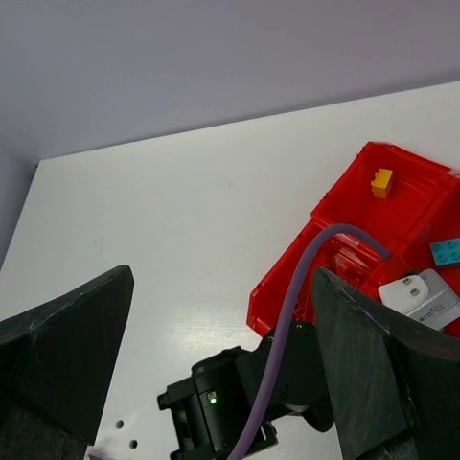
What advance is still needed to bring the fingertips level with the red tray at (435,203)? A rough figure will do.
Roughly 0.24 m
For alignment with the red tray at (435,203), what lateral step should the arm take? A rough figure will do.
Right by 0.25 m
